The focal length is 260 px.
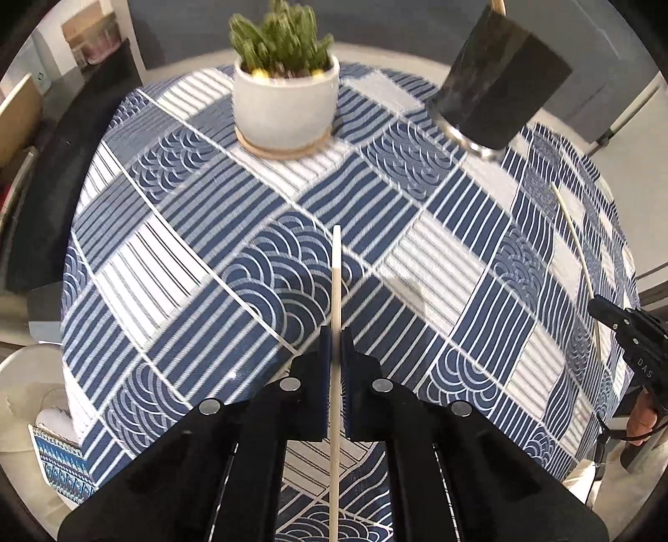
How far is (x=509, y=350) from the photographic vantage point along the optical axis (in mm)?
171

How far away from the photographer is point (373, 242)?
0.177 metres

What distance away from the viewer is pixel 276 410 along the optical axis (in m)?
0.064

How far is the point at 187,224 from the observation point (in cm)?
15.9

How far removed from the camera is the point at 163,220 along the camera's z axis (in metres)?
0.156

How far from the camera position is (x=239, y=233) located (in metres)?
0.163

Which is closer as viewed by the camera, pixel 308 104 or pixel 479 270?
pixel 308 104

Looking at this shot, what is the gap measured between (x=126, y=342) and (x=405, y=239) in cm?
21.2

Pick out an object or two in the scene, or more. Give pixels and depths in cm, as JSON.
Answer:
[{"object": "patterned tablecloth", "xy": [188, 250], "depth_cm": 15.3}, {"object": "pale wooden chopstick", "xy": [336, 271], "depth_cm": 13.7}, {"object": "white pot", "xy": [286, 109], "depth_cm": 13.6}, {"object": "holder", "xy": [501, 96], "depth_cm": 16.1}]

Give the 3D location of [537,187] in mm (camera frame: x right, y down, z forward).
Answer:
(272, -111, 248)

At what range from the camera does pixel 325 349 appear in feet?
0.323

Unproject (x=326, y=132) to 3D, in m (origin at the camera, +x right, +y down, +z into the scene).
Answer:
(-0.005, -0.113, 0.189)

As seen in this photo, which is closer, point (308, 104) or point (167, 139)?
point (308, 104)

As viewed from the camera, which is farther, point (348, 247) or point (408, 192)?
point (408, 192)

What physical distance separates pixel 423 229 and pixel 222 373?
174 mm

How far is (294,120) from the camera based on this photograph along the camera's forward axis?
148mm

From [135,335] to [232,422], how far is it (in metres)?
0.121

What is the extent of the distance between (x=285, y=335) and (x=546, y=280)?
0.858 ft
